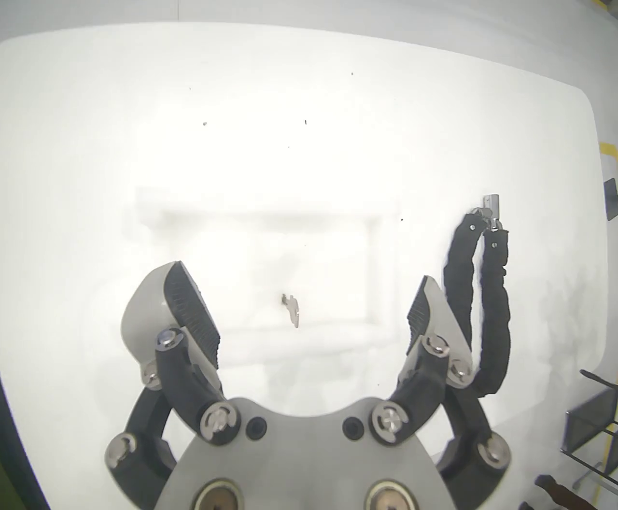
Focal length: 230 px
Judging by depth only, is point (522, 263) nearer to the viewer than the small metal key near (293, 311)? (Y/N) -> N
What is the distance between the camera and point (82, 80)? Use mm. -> ~208 mm
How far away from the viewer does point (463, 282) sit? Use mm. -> ~308 mm
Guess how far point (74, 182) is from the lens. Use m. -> ~0.210 m
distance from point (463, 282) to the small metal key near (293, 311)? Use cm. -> ~23.7 cm
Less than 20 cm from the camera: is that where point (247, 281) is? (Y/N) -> N
